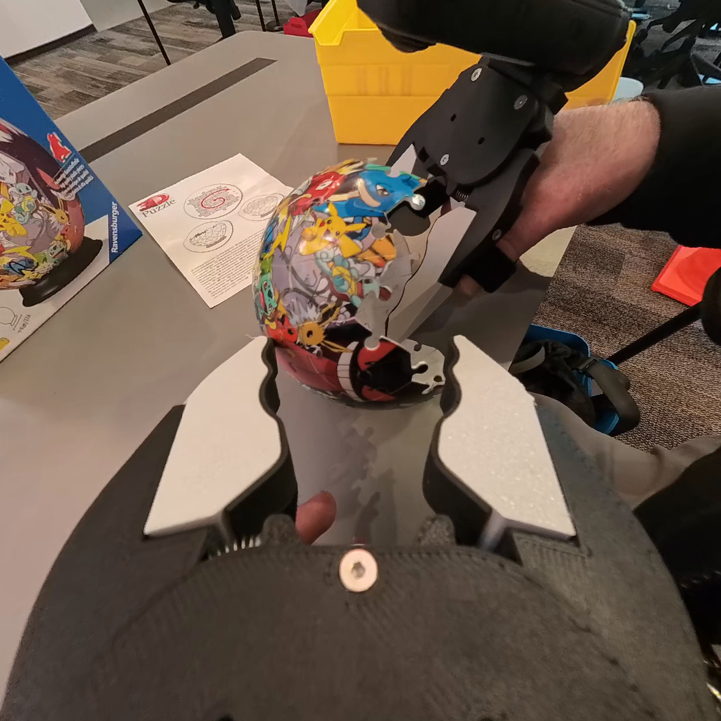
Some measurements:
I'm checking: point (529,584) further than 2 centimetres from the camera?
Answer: Yes.
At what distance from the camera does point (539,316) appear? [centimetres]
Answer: 106.0
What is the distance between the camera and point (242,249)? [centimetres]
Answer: 29.4
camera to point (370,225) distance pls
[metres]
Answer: 0.112
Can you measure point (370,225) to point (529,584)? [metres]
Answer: 0.109
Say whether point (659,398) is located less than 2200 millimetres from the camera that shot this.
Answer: Yes.
